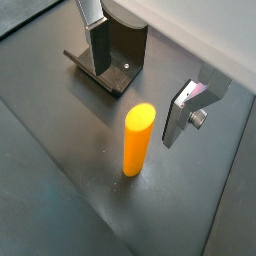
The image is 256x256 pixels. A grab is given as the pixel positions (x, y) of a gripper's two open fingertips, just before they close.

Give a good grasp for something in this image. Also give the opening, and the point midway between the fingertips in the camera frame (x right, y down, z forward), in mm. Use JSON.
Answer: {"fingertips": [[116, 131], [159, 142]], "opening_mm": 51, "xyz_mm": [15, 8, 186]}

